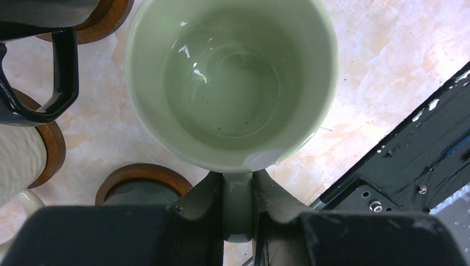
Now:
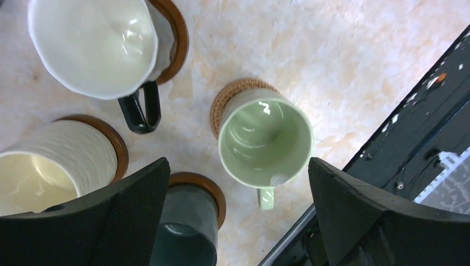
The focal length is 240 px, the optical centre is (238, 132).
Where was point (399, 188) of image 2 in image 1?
[421, 192]
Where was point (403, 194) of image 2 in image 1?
[424, 200]
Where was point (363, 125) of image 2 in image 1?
[388, 112]
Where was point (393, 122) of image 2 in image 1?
[430, 109]
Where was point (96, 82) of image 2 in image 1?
out of view
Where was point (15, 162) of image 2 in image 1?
out of view
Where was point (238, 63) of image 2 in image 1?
hidden
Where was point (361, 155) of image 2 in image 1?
[379, 151]
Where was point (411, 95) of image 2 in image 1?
[462, 73]
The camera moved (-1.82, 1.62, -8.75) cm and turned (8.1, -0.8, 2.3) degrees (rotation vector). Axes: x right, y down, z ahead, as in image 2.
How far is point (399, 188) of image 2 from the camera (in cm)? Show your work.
Same point in image 1: (421, 192)
Lens distortion: small
Without the rotation = (421, 192) rotated by (-8.1, 0.8, -2.3) degrees = (438, 222)
Parallax in x = 438 - 399 = 39 px
Pixels from centre = 438 - 238 = 200 px
Depth = (focal length * move right - pixels from centre * move ahead) / parallax = (240 * (-1.82) - 200 * (-8.75)) / 39 = (-436.8 - (-1750)) / 39 = 1313.2 / 39 = 33.7 cm
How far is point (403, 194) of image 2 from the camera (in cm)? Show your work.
Same point in image 1: (424, 200)
Lens distortion: small
Without the rotation = (424, 200) rotated by (-8.1, 0.8, -2.3) degrees = (442, 231)
Parallax in x = 442 - 403 = 39 px
Pixels from centre = 442 - 238 = 204 px
Depth = (focal length * move right - pixels from centre * move ahead) / parallax = (240 * (-1.82) - 204 * (-8.75)) / 39 = (-436.8 - (-1785)) / 39 = 1348.2 / 39 = 34.6 cm
